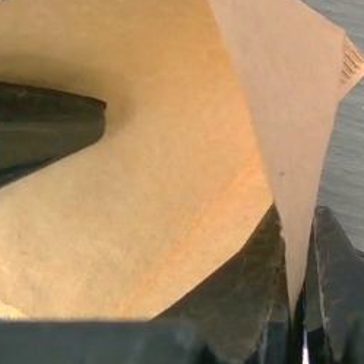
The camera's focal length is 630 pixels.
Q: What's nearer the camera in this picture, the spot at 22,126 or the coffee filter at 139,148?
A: That would be the spot at 22,126.
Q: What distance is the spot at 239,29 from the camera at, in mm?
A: The spot at 239,29 sits about 114 millimetres away.
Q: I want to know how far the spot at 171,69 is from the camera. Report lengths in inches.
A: The camera is 5.6 inches from the spot at 171,69.
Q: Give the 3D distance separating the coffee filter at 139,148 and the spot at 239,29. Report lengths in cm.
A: Just about 5.3 centimetres.
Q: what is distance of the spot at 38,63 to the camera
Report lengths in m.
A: Around 0.131 metres.
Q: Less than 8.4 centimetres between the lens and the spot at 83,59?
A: No.
